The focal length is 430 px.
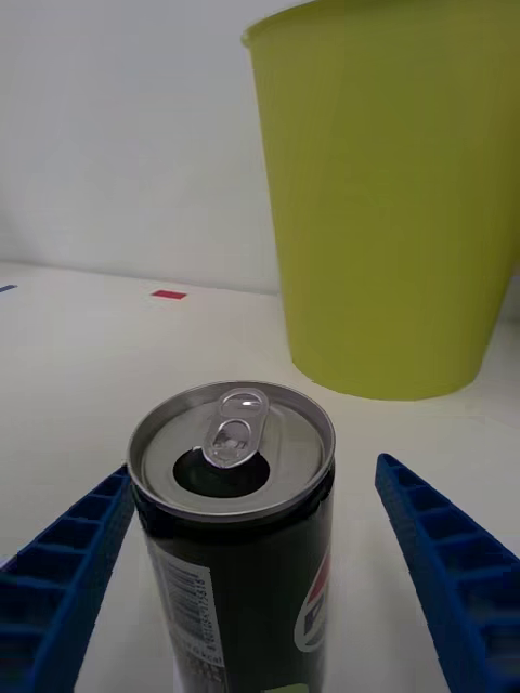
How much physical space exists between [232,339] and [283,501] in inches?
12.50

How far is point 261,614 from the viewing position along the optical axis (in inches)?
4.06

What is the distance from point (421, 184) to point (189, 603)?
21.7 cm

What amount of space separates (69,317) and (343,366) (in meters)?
0.325

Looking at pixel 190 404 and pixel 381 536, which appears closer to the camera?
pixel 190 404

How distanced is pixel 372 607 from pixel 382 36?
9.74 inches

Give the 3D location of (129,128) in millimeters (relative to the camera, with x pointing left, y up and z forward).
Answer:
(144, 253, 481)

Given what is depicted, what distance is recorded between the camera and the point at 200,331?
423 mm

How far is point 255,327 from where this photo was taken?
1.393 ft

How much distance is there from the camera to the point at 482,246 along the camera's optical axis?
0.805 ft

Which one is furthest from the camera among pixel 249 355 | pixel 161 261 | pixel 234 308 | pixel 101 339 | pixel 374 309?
pixel 161 261

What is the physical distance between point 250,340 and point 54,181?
1.246 ft

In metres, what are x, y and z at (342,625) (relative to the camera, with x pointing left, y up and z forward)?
(-0.034, -0.108, 0.165)

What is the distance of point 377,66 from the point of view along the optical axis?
0.197 metres

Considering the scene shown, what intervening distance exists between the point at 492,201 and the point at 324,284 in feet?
0.341

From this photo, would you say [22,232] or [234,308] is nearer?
[234,308]

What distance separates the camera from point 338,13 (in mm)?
191

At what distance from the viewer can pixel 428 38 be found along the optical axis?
0.612 ft

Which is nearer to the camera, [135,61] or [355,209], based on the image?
[355,209]

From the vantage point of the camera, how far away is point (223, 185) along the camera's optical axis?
46.7cm

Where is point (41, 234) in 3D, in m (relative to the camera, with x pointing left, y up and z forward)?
(0.316, 0.171, 0.625)

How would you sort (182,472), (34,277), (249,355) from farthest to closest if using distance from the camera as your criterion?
(34,277) → (249,355) → (182,472)

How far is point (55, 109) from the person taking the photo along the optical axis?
509 millimetres
